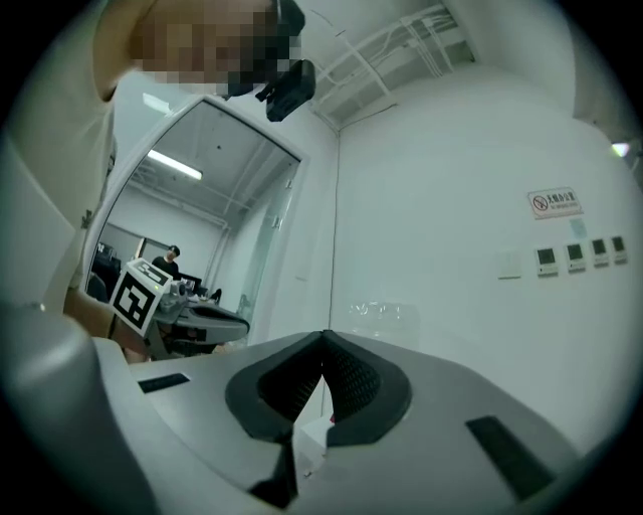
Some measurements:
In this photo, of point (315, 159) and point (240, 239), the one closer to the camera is point (315, 159).
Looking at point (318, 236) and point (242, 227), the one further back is point (242, 227).
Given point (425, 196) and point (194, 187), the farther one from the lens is point (194, 187).
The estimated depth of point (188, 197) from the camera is 3.19 m.
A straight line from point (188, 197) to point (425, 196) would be 5.06 m long.
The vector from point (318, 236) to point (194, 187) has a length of 4.39 m.
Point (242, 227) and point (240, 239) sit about 0.48 m from each other.
